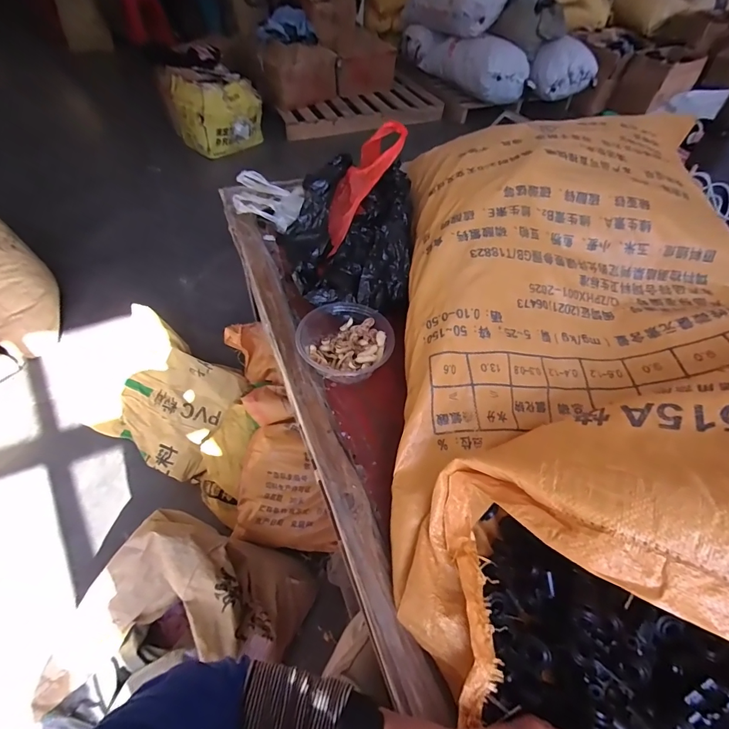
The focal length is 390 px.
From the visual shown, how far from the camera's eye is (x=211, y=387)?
1097 millimetres

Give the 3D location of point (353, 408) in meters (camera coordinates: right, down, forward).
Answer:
(-0.015, 0.062, 0.551)

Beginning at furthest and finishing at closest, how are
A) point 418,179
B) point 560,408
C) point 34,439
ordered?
1. point 34,439
2. point 418,179
3. point 560,408

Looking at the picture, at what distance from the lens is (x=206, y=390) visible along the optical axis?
1.09 m

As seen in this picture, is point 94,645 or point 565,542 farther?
point 94,645

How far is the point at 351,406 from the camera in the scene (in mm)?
552

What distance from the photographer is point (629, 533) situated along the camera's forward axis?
25.7 cm

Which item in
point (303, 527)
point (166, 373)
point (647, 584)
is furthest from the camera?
point (166, 373)

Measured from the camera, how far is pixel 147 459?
107.3 cm

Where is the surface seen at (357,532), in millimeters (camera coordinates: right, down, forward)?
(-8, 182, 423)

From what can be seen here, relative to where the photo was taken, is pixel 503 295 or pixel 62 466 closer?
pixel 503 295

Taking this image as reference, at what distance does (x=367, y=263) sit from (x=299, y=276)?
0.10m

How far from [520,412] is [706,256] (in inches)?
13.51

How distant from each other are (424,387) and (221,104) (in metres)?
2.51

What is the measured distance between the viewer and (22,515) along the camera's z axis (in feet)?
4.02

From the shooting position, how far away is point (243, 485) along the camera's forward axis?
3.171ft

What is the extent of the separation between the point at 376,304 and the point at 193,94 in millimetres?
2456

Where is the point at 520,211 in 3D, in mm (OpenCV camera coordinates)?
(212, -207, 528)

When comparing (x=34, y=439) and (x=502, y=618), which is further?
(x=34, y=439)

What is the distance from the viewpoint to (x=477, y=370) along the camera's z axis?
18.31 inches

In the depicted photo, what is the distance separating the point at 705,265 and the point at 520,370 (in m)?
0.31

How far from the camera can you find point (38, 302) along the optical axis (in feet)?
4.68

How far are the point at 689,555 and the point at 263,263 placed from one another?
2.189ft
